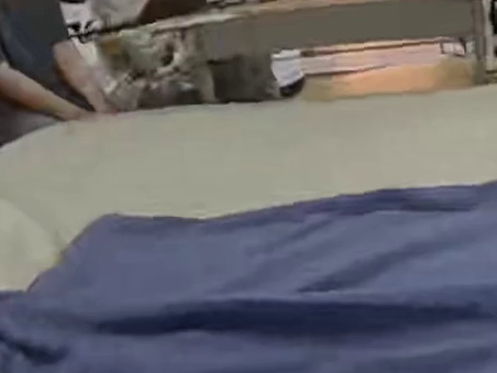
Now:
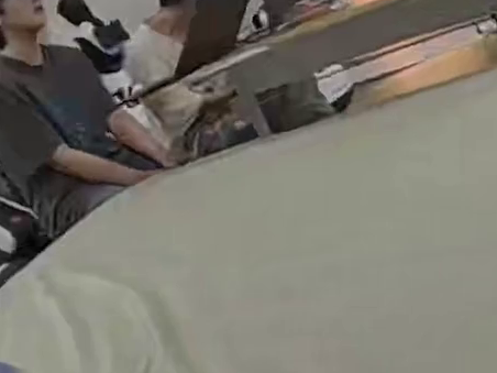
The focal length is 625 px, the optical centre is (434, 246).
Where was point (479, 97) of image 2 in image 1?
[434, 115]
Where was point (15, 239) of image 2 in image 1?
out of view
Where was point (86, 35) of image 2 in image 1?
out of view
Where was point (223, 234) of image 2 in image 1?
[150, 191]
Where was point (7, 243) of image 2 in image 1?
out of view
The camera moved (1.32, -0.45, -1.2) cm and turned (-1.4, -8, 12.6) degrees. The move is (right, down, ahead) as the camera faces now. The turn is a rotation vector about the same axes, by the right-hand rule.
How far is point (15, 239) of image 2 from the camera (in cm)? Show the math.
Match in image 1: out of view, so can't triangulate
Estimated depth ≈ 266.2 cm
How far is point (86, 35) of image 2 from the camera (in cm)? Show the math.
Match in image 1: out of view, so can't triangulate
Estimated depth ≈ 350.3 cm
